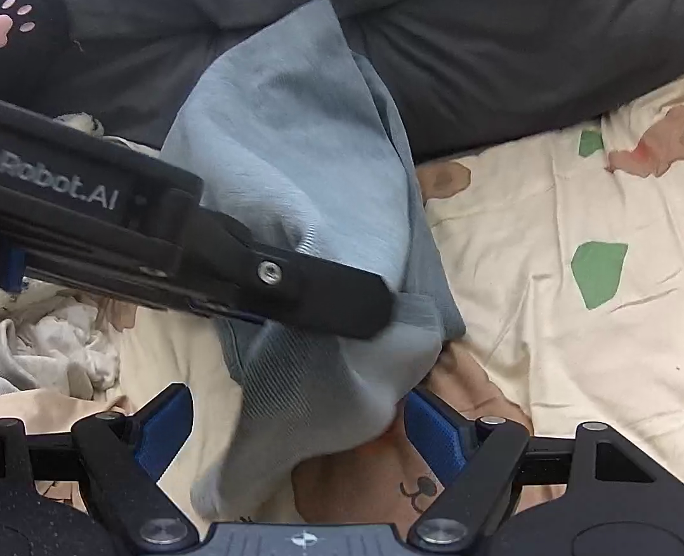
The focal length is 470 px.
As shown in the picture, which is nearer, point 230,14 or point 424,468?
point 424,468

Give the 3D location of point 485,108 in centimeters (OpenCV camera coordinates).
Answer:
(17.0, -19.8, 51.2)

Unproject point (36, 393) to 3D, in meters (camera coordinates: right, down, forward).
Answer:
(-0.259, 0.099, 0.333)

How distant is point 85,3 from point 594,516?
2.229 feet

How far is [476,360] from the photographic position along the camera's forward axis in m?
0.34

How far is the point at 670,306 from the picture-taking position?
1.029ft

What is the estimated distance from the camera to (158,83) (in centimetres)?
53.2

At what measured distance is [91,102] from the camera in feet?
1.76

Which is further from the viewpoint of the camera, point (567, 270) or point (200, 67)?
point (200, 67)

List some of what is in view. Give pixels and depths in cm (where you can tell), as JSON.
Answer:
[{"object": "black paw-print plush", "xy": [7, 24], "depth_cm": 40.3}, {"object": "cream bedsheet", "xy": [629, 297], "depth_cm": 33.2}, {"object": "blue-grey sweatshirt", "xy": [312, 183]}]

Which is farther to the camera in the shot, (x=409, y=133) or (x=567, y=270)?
(x=409, y=133)

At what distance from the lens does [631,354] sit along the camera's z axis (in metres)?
0.30

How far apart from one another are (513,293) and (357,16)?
14.07 inches

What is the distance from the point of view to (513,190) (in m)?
0.47

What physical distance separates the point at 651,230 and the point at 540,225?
0.364ft

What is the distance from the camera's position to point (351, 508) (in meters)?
0.29

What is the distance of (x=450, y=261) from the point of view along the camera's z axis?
0.43 m

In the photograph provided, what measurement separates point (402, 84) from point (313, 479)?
425 mm
